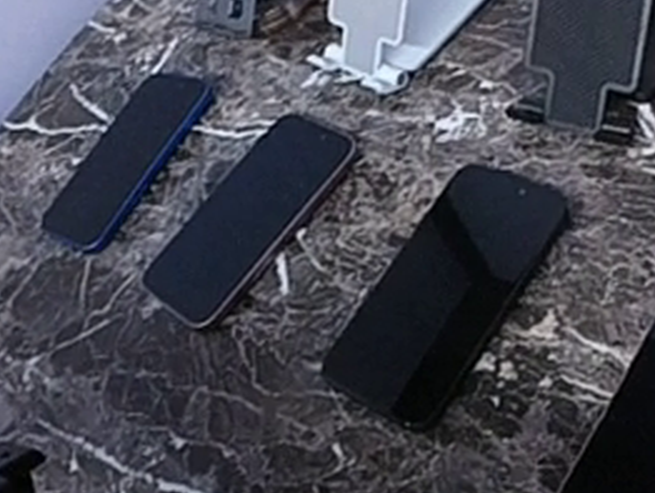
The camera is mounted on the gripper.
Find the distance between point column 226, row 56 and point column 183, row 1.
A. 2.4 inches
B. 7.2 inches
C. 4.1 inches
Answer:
C
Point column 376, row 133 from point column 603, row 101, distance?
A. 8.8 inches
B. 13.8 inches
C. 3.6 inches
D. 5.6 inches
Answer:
D
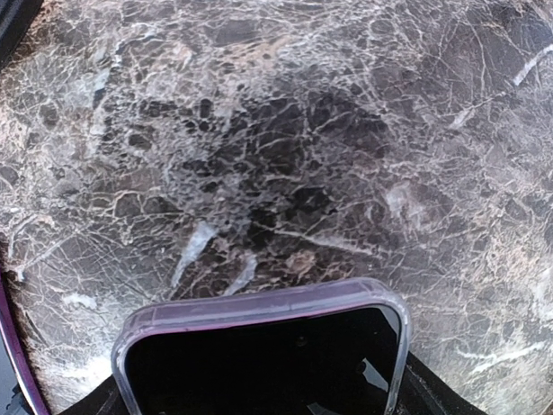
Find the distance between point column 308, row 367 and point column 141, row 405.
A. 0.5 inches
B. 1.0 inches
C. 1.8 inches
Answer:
C
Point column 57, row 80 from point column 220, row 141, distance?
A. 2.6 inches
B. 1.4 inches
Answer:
A
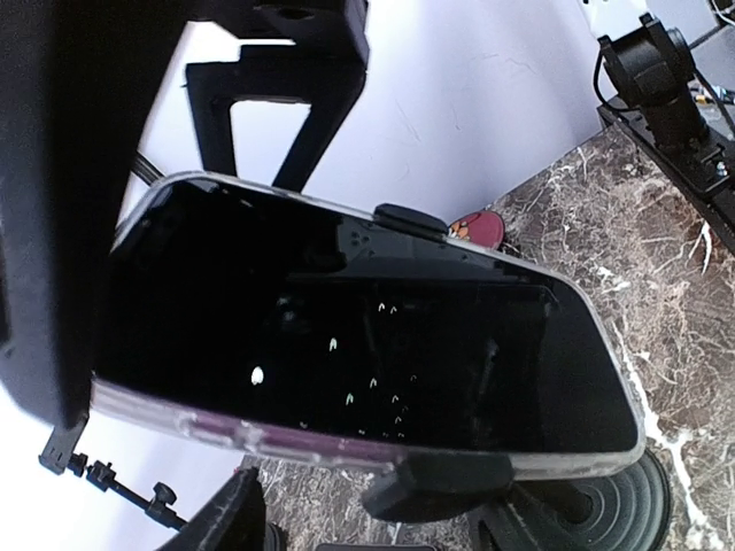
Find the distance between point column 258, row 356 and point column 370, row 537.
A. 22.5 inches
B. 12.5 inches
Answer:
B
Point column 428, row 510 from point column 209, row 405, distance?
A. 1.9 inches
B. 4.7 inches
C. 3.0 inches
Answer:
A
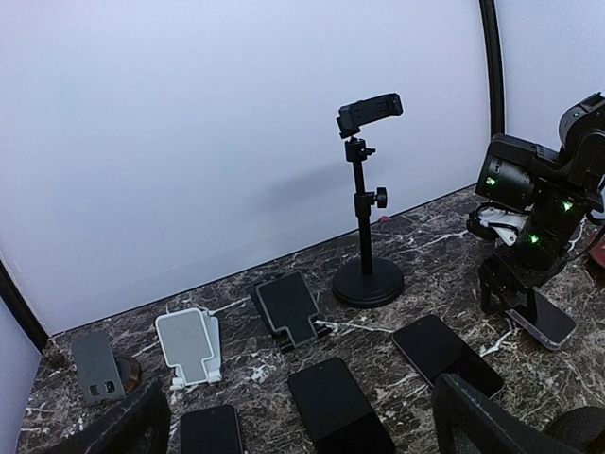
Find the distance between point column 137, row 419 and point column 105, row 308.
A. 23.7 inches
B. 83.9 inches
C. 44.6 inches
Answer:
A
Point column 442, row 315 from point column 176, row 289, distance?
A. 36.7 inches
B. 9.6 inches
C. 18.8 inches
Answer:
C
